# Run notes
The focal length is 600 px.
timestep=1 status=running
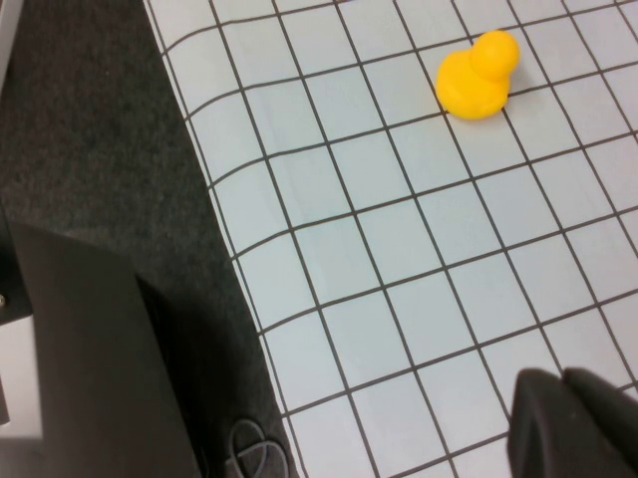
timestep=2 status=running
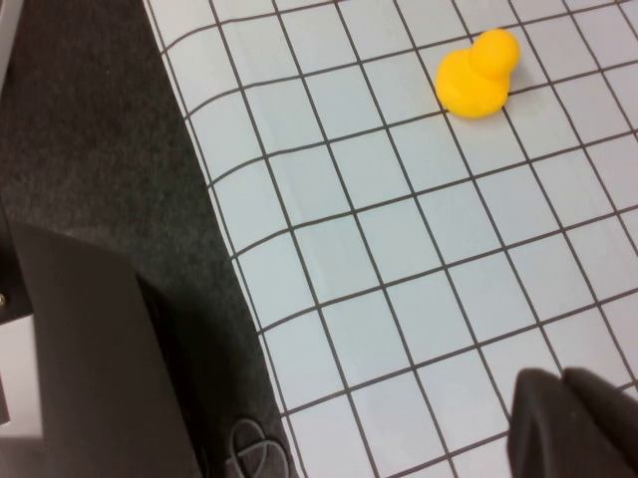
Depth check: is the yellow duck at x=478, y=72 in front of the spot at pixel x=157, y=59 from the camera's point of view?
yes

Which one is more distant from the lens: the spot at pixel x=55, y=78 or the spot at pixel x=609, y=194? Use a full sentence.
In this photo, of the spot at pixel x=55, y=78 and the spot at pixel x=609, y=194, the more distant one is the spot at pixel x=55, y=78.

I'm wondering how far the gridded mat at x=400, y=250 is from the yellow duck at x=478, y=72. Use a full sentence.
Going straight from the yellow duck at x=478, y=72 to the gridded mat at x=400, y=250 covers 122 millimetres.

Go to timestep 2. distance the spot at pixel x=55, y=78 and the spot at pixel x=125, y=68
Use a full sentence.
The distance of the spot at pixel x=55, y=78 from the spot at pixel x=125, y=68 is about 143 millimetres.

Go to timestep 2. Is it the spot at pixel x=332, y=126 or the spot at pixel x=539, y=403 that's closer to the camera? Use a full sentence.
Between the spot at pixel x=332, y=126 and the spot at pixel x=539, y=403, the one closer to the camera is the spot at pixel x=539, y=403.

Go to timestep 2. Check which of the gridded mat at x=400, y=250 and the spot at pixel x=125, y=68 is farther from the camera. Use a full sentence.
Between the gridded mat at x=400, y=250 and the spot at pixel x=125, y=68, the object deeper in the scene is the spot at pixel x=125, y=68.

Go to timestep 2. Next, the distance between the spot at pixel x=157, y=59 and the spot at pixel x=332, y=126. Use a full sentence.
The vector from the spot at pixel x=157, y=59 to the spot at pixel x=332, y=126 has a length of 1042 millimetres.

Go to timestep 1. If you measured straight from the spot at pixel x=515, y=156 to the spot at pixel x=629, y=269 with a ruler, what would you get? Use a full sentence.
The estimated distance from the spot at pixel x=629, y=269 to the spot at pixel x=515, y=156 is 99 millimetres.

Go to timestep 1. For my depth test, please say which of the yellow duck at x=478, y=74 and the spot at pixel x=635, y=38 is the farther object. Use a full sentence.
Out of the yellow duck at x=478, y=74 and the spot at pixel x=635, y=38, the one further from the camera is the spot at pixel x=635, y=38.

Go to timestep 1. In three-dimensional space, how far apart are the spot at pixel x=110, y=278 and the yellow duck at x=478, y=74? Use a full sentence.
Between the spot at pixel x=110, y=278 and the yellow duck at x=478, y=74, the distance is 782 millimetres.

